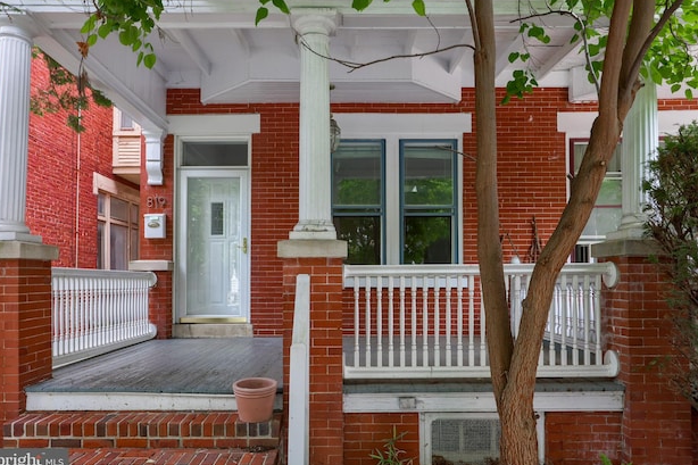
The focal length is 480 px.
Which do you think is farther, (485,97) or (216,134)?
(216,134)

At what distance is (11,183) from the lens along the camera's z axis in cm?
358

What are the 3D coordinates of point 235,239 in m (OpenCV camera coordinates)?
(-1.52, 0.09, 6.44)

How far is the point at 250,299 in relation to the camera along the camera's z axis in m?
6.25

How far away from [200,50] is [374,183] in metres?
2.63

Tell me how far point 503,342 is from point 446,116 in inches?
184

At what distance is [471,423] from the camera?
362cm

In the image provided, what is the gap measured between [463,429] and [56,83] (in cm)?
504

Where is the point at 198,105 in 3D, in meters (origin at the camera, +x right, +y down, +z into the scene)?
(-1.99, -1.68, 6.33)

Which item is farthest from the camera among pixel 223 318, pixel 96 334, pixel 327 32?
pixel 223 318

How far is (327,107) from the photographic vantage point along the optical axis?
3.66m

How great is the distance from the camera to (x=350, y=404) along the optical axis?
3548 mm

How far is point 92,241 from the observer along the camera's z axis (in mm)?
9526

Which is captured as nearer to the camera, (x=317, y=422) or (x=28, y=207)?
(x=317, y=422)

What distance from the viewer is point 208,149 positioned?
6.45 m

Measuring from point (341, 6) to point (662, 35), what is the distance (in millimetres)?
2220

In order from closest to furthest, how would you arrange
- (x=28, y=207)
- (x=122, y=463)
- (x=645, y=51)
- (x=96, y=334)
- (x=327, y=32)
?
(x=645, y=51) → (x=122, y=463) → (x=327, y=32) → (x=96, y=334) → (x=28, y=207)

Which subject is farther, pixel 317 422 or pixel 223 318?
pixel 223 318

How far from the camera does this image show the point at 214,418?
11.1 ft

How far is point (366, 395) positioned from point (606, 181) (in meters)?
4.52

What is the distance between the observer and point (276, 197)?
20.6 feet

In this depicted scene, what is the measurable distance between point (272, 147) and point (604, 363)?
4.50m

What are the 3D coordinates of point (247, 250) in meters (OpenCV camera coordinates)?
(-1.35, 0.24, 6.35)
